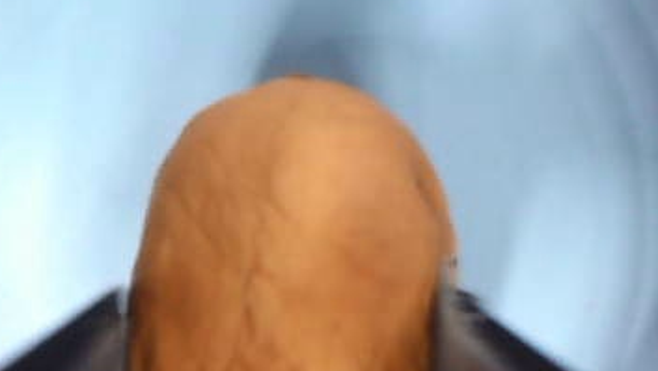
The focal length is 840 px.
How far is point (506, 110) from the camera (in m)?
0.16
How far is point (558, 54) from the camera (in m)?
0.16
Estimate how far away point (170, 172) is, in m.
0.13
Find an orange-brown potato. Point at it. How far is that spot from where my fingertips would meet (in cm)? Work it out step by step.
Where the fingertips would meet: at (284, 308), depth: about 13.4 cm
Orange-brown potato: at (297, 256), depth: about 11.4 cm
Forward = object depth - fingertip depth = 11.4 - 13.4 = -2.0 cm
Right of the fingertips: about 0.2 cm
Down from the fingertips: about -1.1 cm
Distance = sqrt(forward^2 + right^2 + down^2) = sqrt((-2.0)^2 + 0.2^2 + (-1.1)^2) = 2.3 cm
